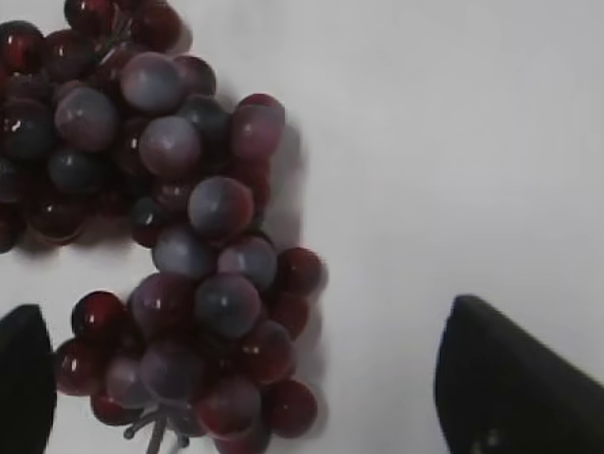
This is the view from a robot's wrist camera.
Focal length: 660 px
Operator: What's the depth of the grape at (x=132, y=148) in this frame (centimetres)? Format: JSON
Robot: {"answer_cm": 20.2}
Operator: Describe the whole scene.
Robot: Dark red and purple grapes, possibly artificial, lie in clusters on a plain white surface, filling much of the left side of the view. A stem shows near the bottom of the grapes, and the right side of the surface is mostly empty. Dark gripper fingers appear at the lower left and lower right edges.
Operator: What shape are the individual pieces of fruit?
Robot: Round, like small balls
Operator: How far from the camera would you say the spot at pixel (x=519, y=196) is (centimetres)? Format: JSON
Robot: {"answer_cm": 24.4}
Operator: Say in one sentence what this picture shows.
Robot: The picture shows dark red and purple grapes on a white surface, with dark gripper fingers at the lower corners.
